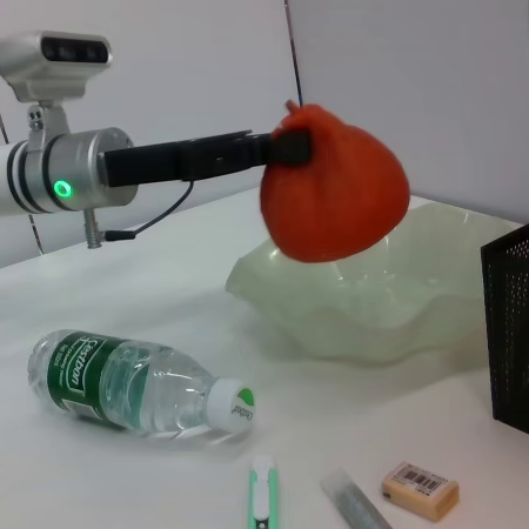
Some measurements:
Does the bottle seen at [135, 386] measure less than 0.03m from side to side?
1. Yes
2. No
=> 2.
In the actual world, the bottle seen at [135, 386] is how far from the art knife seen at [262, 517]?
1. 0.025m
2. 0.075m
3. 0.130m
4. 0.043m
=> 3.
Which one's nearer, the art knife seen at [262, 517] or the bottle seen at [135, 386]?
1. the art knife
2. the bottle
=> 1.
